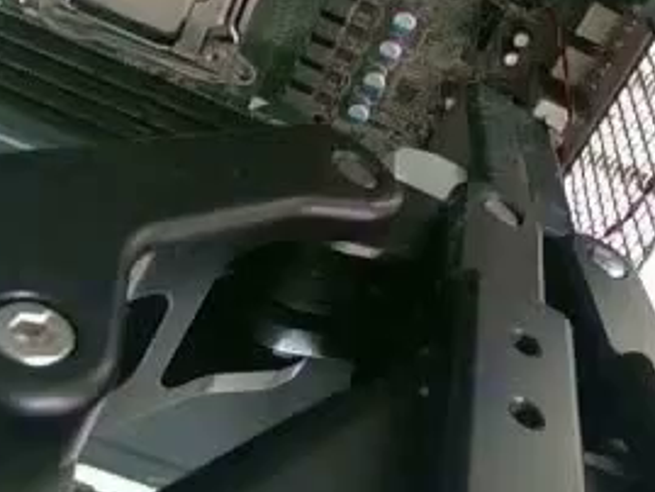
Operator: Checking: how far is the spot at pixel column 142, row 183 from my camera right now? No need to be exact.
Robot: 98 mm
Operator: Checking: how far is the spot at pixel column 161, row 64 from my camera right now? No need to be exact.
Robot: 367 mm
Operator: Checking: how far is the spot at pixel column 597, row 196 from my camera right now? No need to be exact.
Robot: 291 mm
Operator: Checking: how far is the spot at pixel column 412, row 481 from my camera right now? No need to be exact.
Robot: 83 mm
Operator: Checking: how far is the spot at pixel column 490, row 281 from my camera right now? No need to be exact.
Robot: 105 mm
